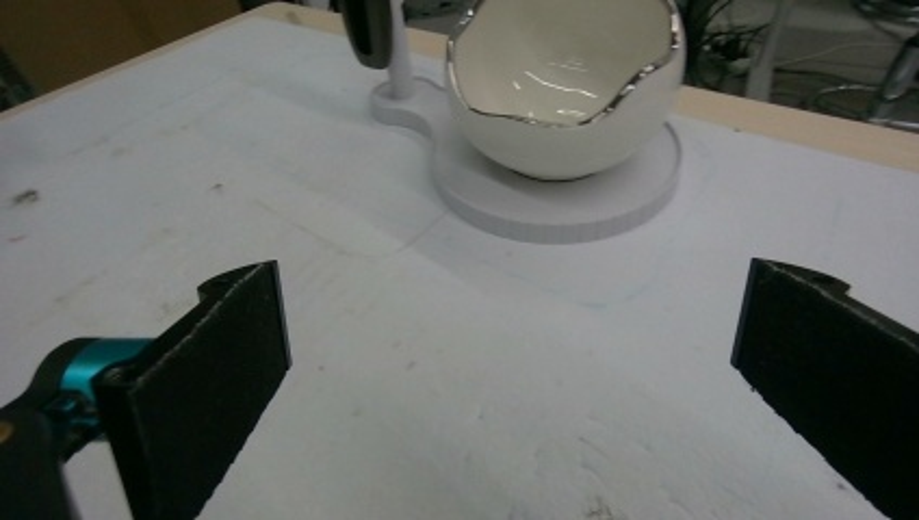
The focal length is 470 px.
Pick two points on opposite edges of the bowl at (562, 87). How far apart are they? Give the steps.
Actual span ≈ 12.1 cm
Edge pixels: (449, 89), (677, 89)
Apparent span = 677 - 449 = 228 px
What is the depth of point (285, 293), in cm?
26.6
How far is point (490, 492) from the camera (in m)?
0.183
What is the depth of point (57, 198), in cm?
36.0
